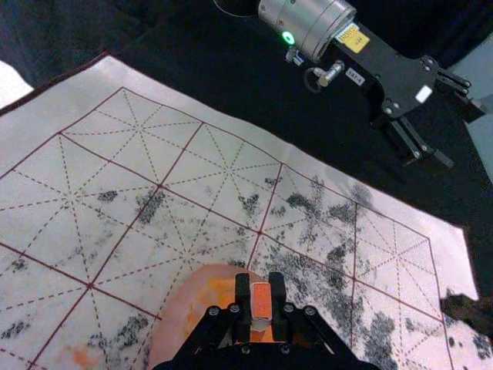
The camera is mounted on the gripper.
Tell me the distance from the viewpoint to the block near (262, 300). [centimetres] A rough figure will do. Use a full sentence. From the viewpoint of this photo, the block near (262, 300) is 15 cm away.
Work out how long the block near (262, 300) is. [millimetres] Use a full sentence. Measured along its longest side, the block near (262, 300) is about 24 mm.
